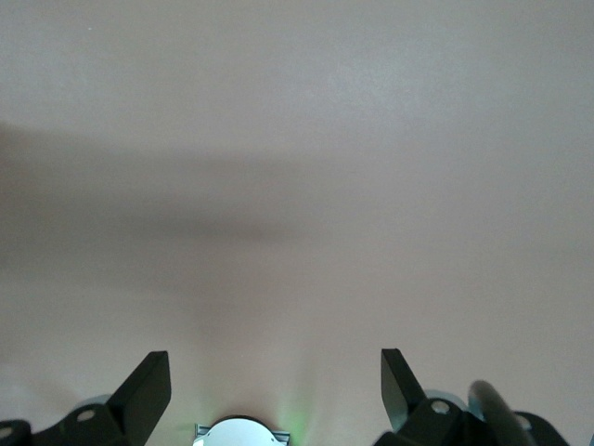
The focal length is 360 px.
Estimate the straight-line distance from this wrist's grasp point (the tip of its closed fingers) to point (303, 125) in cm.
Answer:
42.9

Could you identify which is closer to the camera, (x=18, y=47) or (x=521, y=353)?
(x=18, y=47)

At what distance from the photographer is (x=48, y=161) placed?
1.863ft

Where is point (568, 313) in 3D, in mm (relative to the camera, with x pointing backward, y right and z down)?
(-613, 464, 154)

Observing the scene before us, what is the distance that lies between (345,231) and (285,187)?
0.398 feet

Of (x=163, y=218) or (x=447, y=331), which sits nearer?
(x=163, y=218)

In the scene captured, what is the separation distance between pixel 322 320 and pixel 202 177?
317mm

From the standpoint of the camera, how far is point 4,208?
0.594m

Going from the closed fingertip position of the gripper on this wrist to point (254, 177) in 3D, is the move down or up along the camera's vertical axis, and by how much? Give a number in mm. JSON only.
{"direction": "up", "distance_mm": 133}

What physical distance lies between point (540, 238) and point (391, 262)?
0.795 feet

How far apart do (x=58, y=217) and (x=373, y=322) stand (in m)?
0.566

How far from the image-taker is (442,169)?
1.806ft

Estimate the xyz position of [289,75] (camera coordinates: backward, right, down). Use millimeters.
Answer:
(-520, -15, -216)

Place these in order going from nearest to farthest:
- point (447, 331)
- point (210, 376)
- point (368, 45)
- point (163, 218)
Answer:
point (368, 45) < point (163, 218) < point (447, 331) < point (210, 376)

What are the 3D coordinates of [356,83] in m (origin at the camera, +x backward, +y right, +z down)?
(-0.519, 0.083, -0.205)

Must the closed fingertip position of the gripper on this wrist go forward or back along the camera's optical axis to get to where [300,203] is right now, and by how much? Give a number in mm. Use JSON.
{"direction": "forward", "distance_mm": 410}

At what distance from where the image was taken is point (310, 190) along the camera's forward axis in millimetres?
568

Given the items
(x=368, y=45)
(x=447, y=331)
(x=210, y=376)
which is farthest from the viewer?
(x=210, y=376)

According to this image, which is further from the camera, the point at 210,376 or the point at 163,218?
the point at 210,376

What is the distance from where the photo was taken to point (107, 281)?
626mm

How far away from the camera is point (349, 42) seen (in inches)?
19.86

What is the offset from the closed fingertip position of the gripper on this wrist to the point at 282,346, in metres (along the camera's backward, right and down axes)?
(-0.488, -0.020, 0.161)

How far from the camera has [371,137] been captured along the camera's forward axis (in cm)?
54.0

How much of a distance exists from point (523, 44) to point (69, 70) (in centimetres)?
65.7

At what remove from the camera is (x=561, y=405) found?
2.192ft

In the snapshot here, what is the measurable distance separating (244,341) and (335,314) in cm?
17.3

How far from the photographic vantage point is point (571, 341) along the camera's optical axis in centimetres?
62.9
